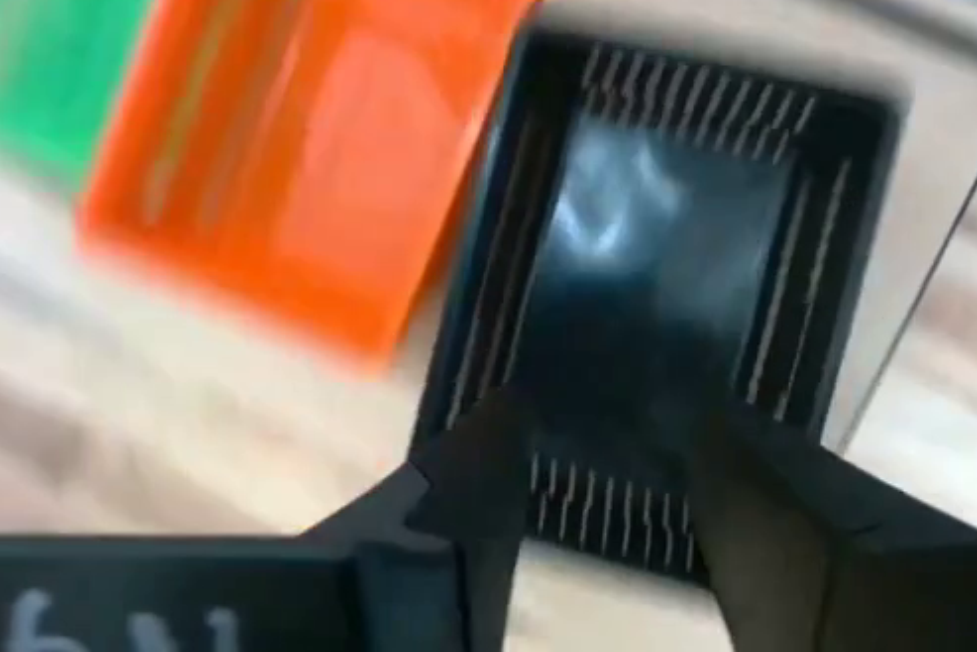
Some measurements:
Query: The orange basket at pixel (278, 183), left of the hand or right of it?
Result: The side of the gripper that the orange basket at pixel (278, 183) is on is the left.
Query: For a student exercise: find the displacement, in the gripper frame, from the fingertips to the green basket at pixel (22, 6).
Result: In the end effector's own frame, reaching the green basket at pixel (22, 6) takes a move of 0.225 meters to the left, 0.077 meters up and 0.187 meters forward.
Query: What distance lies between the black basket at pixel (559, 326) and the tips of the gripper?
Result: The black basket at pixel (559, 326) lies roughly 0.148 meters from the fingertips.
Query: Quick check: fingertips to the orange basket at pixel (278, 183), along the approach axis, how far?
Result: Ignoring sideways offset, the orange basket at pixel (278, 183) is ahead of the fingertips along the gripper's pointing direction by 0.165 meters.
